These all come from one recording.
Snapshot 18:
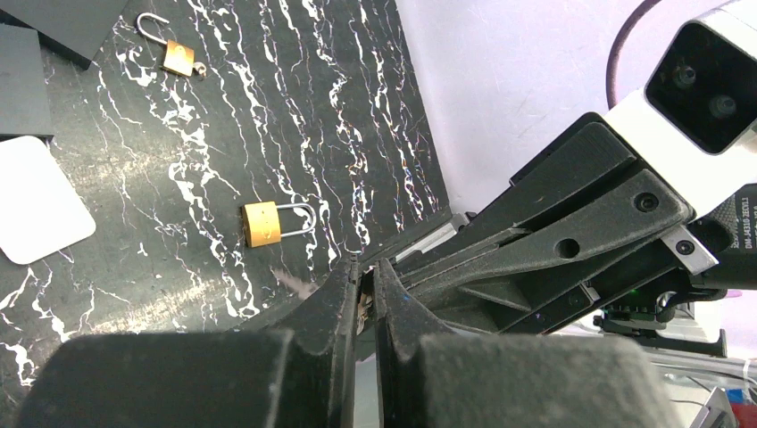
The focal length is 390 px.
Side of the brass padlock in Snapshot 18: left.
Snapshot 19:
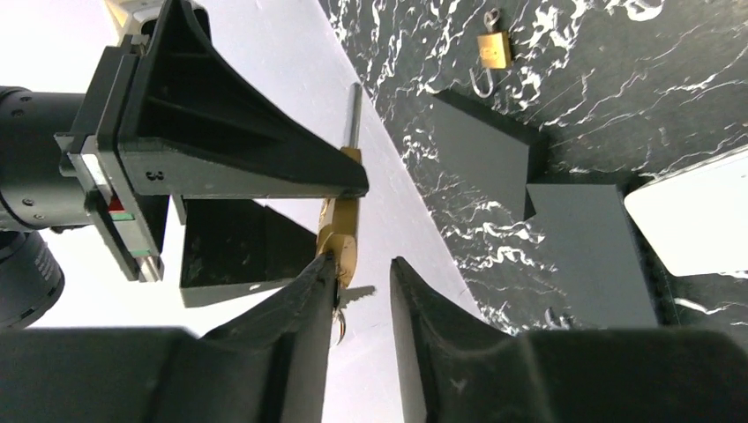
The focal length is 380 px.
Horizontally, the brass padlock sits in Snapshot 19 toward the right.
